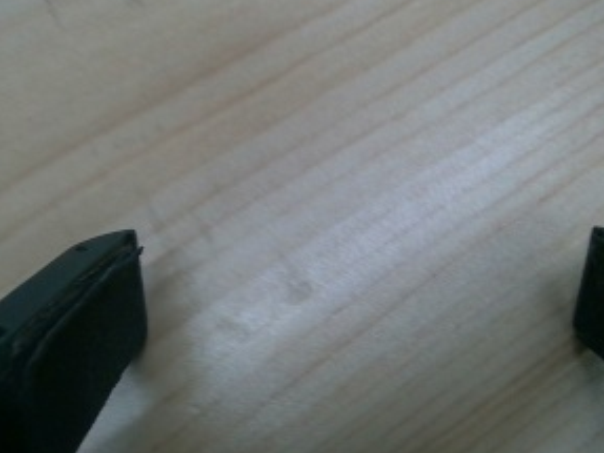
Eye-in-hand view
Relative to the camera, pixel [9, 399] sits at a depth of 5.6cm.
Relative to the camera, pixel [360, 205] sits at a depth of 10.7cm.
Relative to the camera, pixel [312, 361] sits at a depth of 9.6cm.
